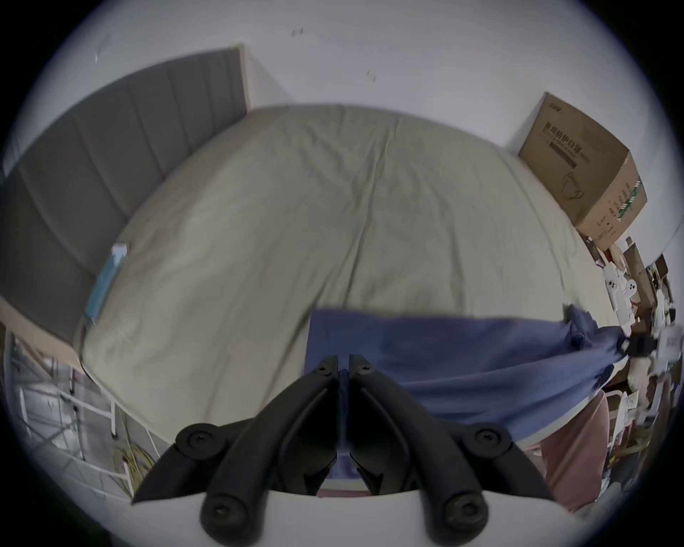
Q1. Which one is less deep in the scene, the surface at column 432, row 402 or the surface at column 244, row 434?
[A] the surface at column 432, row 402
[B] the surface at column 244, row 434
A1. B

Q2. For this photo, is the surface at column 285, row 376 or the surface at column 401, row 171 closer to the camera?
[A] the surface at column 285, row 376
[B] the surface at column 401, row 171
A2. A

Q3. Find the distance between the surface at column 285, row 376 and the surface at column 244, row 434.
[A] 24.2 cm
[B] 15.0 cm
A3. B

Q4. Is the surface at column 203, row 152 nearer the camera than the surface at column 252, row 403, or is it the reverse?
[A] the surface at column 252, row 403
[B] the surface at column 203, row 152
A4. A

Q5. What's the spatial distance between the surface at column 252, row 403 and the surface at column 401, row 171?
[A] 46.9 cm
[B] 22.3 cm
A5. A

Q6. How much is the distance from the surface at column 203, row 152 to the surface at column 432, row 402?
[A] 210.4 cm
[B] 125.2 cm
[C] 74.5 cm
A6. C

